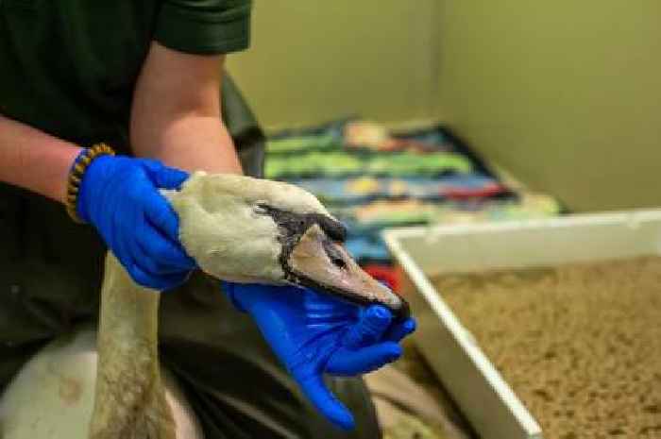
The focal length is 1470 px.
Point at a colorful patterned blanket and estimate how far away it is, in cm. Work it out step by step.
Pixel: (396, 179)
Edge pixels: (268, 157), (560, 208)
Size in the image = √((560 − 268)² + (208 − 157)²) = 296 px
Physical size ≈ 45.4 cm
Distance from the camera = focal length × physical size / size in the image = 1470 × 45.4 / 296 = 225.5 cm
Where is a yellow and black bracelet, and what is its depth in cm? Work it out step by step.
Pixel: (79, 174)
Edge pixels: (67, 212), (95, 144)
Size in the image = √((95 − 67)² + (212 − 144)²) = 74 px
Physical size ≈ 5.6 cm
Distance from the camera = focal length × physical size / size in the image = 1470 × 5.6 / 74 = 111.2 cm
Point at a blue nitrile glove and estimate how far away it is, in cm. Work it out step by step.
Pixel: (321, 337)
Edge pixels: (223, 288), (381, 365)
Size in the image = √((381 − 223)² + (365 − 288)²) = 176 px
Physical size ≈ 11.7 cm
Distance from the camera = focal length × physical size / size in the image = 1470 × 11.7 / 176 = 97.7 cm
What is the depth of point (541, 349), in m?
1.563
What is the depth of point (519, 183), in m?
2.312
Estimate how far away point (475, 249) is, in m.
1.767
